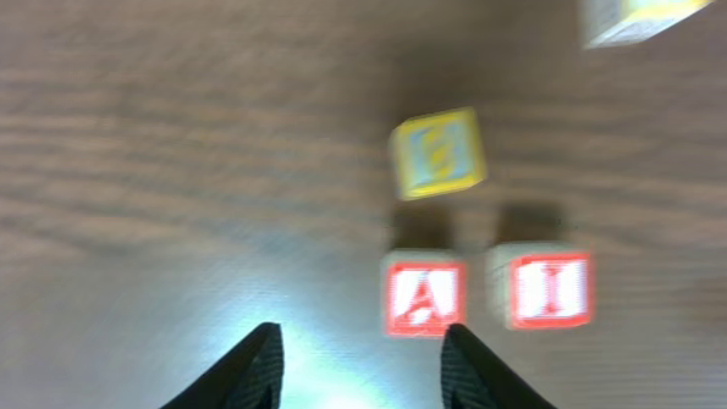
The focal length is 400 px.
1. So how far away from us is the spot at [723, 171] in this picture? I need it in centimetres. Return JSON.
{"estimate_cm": 18.6}
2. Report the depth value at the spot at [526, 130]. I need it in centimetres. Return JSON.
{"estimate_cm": 18.7}
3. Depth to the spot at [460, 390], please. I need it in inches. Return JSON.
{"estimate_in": 3.1}
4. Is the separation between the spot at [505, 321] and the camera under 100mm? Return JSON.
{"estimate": false}
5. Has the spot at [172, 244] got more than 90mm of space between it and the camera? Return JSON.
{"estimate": true}
